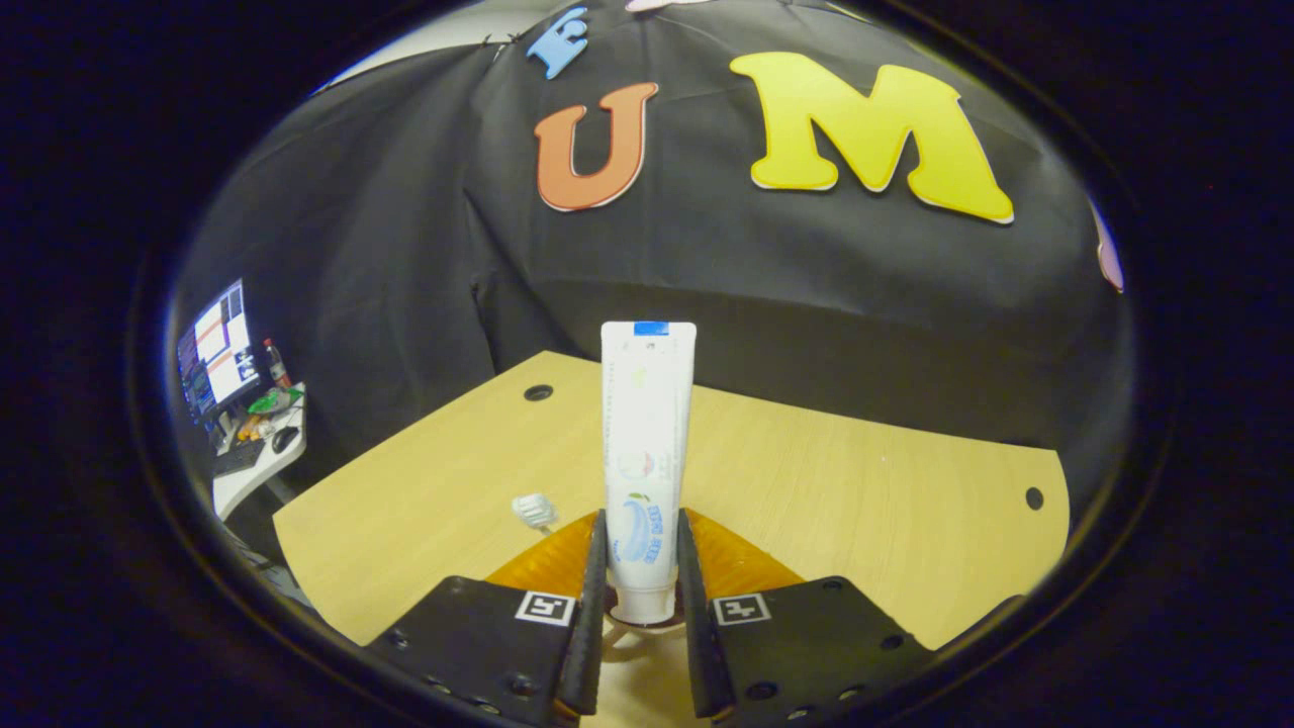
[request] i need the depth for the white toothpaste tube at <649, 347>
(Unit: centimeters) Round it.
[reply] The white toothpaste tube at <649, 347> sits about 11 cm away.
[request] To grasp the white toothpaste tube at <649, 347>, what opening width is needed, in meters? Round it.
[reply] That'd be about 0.03 m.
